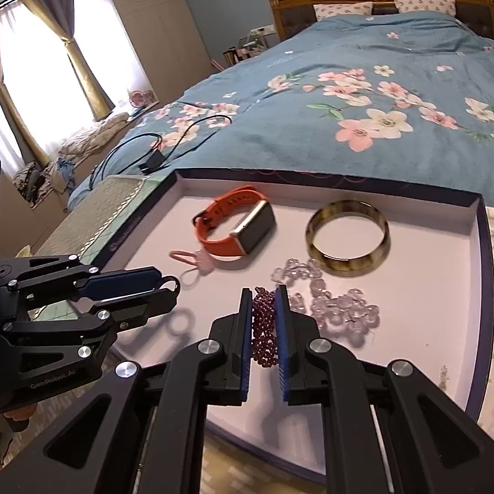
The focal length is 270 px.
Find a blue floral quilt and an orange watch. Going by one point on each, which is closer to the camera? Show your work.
Blue floral quilt: pixel (415, 97), depth ≈ 49.8 cm
Orange watch: pixel (246, 234), depth ≈ 19.7 cm
Compare the depths: 19.7 < 49.8
Answer: orange watch
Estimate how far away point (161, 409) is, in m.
0.05
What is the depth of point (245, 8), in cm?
181.4
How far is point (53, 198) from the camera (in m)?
1.56
